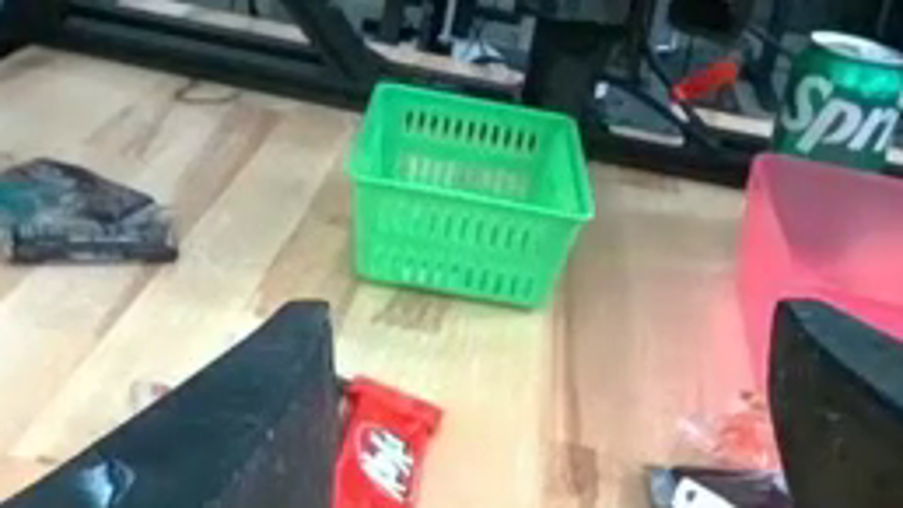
Wider than 30 mm? I mean the green soda can. yep
What's the z-distance of the red-wrapped candy located at (x=393, y=422) from the camera? around 409 mm
